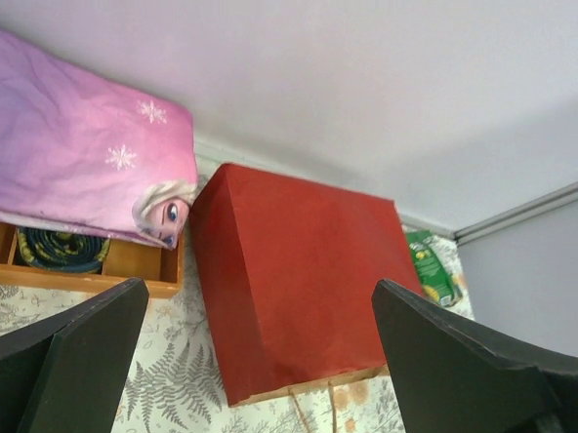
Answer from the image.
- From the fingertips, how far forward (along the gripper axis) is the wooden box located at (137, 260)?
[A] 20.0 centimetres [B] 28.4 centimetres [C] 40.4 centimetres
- [A] 20.0 centimetres
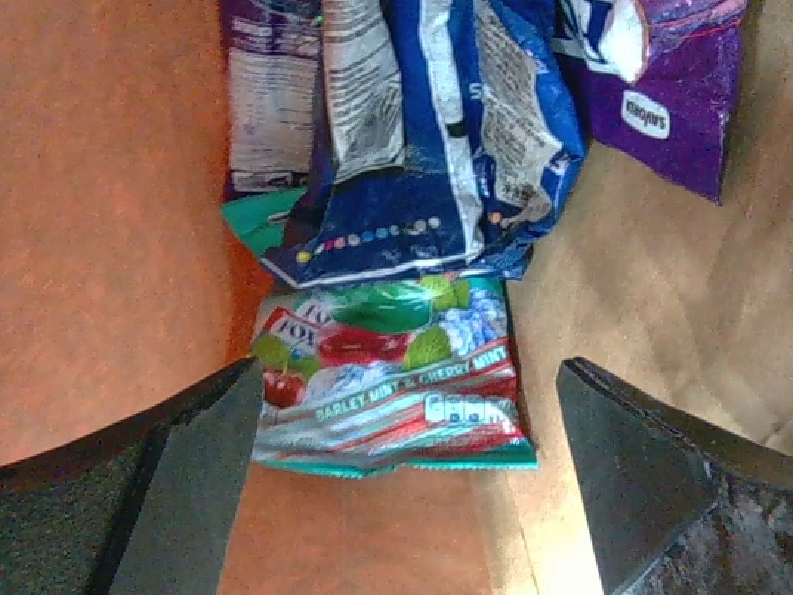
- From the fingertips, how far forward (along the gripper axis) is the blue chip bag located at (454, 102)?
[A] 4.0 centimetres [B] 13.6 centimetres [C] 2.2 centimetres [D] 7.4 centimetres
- [B] 13.6 centimetres
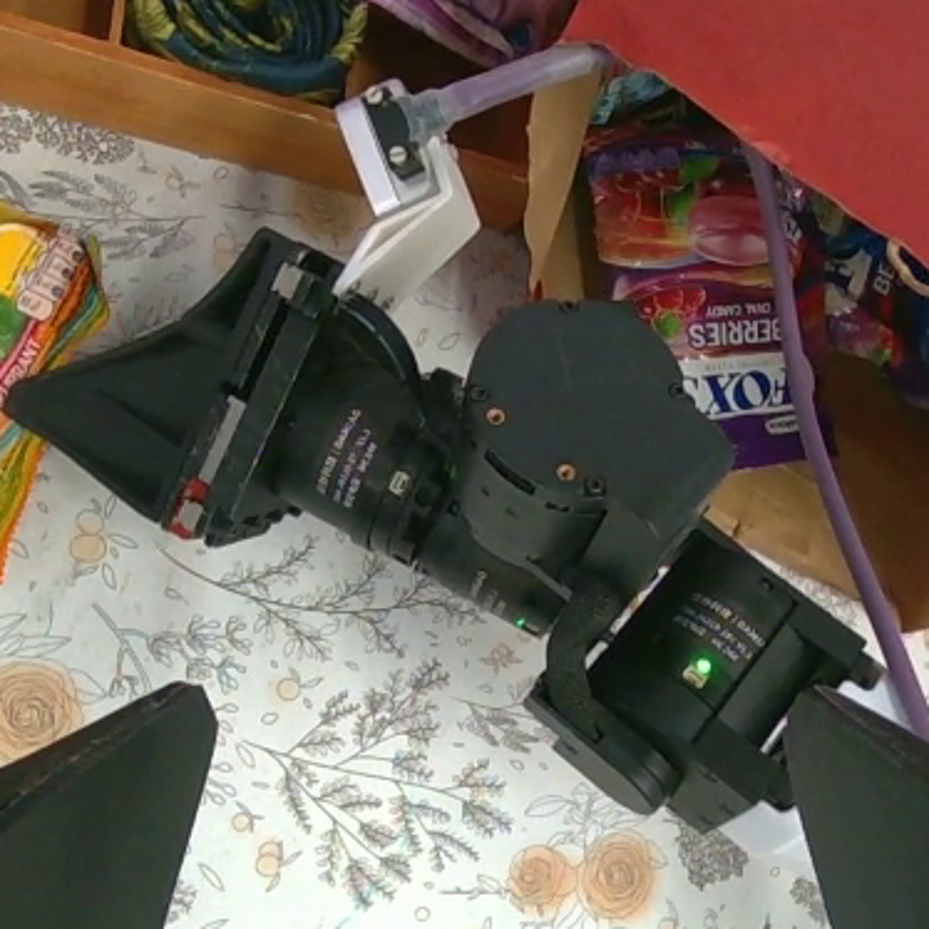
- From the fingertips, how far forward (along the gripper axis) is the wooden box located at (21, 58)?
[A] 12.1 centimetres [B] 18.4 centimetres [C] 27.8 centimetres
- [C] 27.8 centimetres
